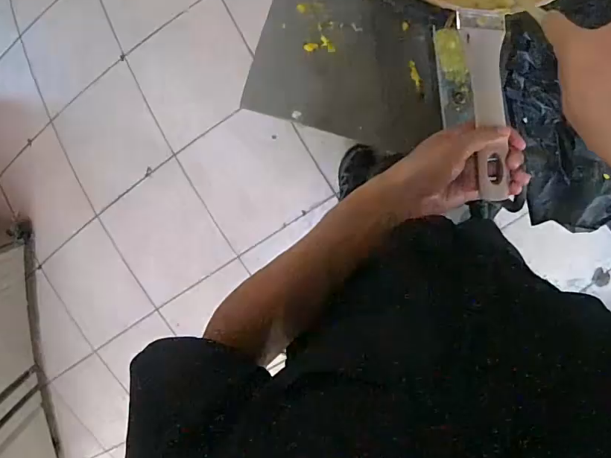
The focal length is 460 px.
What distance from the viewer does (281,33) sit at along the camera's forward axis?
2.005 feet

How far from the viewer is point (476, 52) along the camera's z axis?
400 mm

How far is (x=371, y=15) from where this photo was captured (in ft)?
1.935

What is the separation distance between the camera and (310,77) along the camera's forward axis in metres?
0.628

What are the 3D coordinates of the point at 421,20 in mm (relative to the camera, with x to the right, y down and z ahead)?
(153, -290, 576)

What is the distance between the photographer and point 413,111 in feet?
2.035

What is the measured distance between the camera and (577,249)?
55.14 inches

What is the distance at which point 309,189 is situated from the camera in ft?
4.729

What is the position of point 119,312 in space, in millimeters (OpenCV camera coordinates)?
(-714, 322, 1615)

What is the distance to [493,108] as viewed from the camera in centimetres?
40.9

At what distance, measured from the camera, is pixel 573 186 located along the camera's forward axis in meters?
0.574
